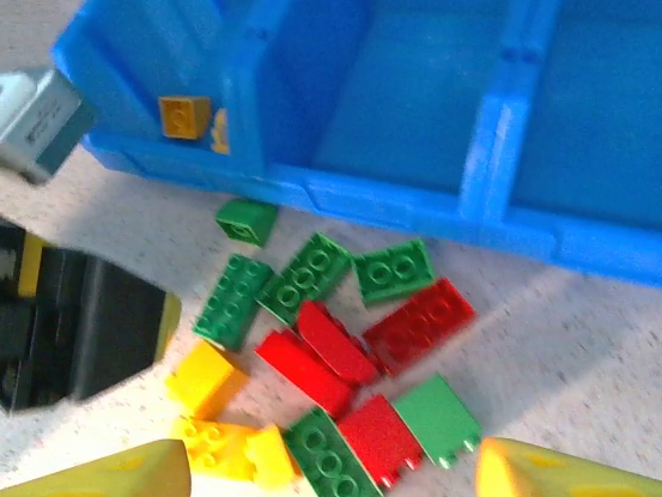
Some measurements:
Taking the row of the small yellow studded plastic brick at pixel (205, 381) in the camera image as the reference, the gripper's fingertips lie below it.
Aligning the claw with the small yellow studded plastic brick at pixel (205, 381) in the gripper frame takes 7.6 cm to the left and 10.7 cm down.
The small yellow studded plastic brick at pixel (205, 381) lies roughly 21.3 cm from the fingertips.
